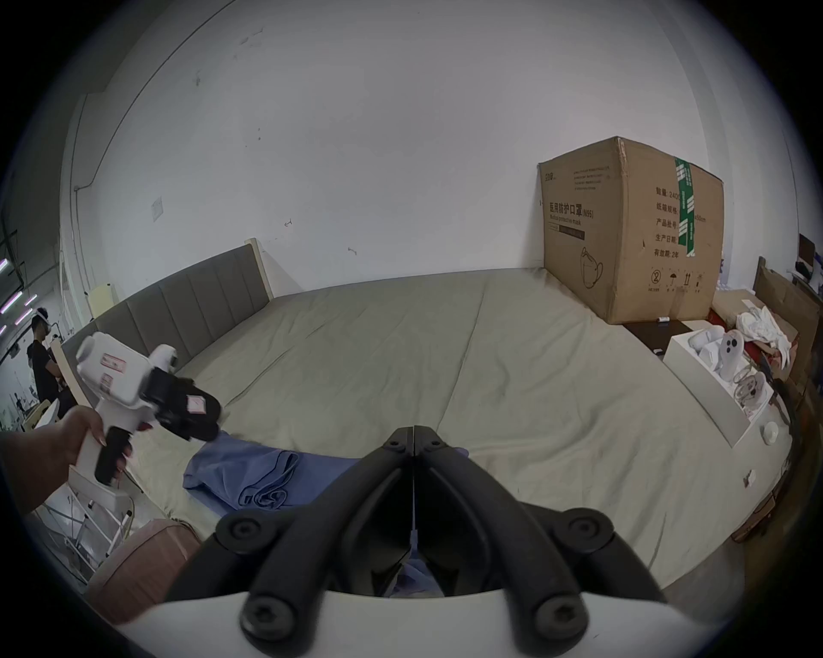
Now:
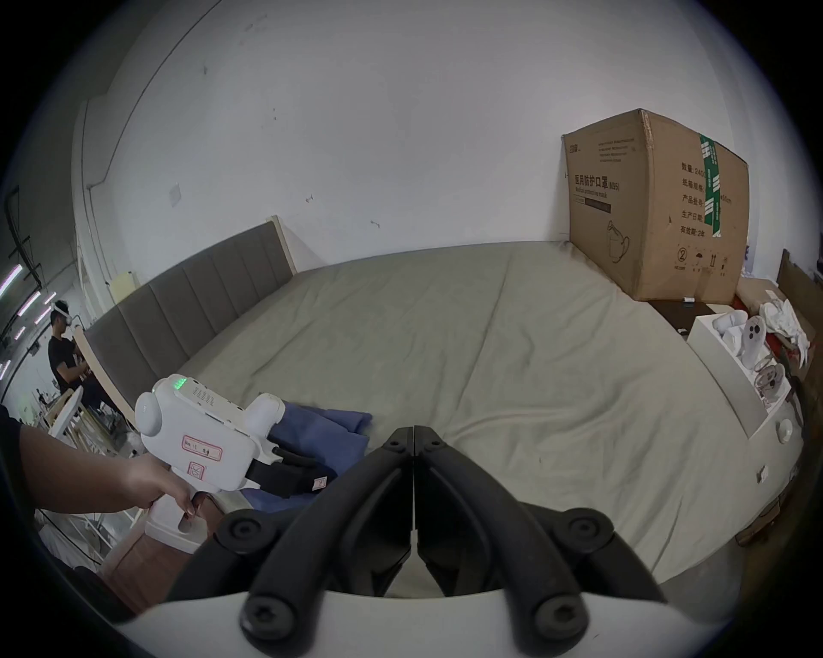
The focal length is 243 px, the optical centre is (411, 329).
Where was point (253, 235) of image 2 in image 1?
[230, 258]
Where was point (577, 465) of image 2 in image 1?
[555, 492]
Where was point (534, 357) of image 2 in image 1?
[509, 388]
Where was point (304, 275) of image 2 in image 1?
[280, 301]
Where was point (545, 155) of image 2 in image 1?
[521, 184]
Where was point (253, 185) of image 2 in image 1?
[233, 206]
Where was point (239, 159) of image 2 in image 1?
[222, 178]
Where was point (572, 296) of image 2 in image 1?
[546, 323]
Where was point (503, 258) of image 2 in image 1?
[478, 286]
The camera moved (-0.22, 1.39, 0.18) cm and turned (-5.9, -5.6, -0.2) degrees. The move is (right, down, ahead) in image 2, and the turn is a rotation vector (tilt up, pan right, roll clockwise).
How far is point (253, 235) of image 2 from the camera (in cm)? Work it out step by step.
Same point in image 1: (230, 258)
Lens distortion: too large to triangulate
Depth ≈ 102.2 cm
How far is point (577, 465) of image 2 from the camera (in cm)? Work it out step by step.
Same point in image 1: (555, 492)
Lens distortion: too large to triangulate
Depth ≈ 22.2 cm
